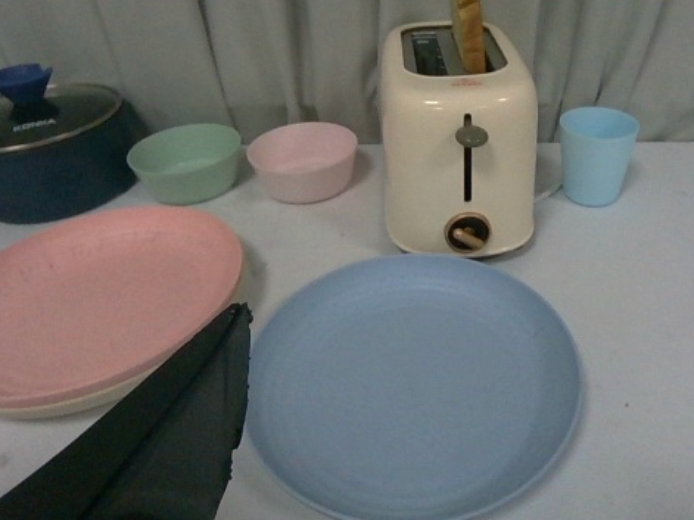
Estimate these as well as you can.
What is the separation between the fingertips and the toaster located at column 458, row 130? Report lengths in meters. Return JSON.
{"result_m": 0.354}
What is the separation between the fingertips and the light blue plate located at column 416, row 388? Report lengths in meters. Return JSON.
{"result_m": 0.327}
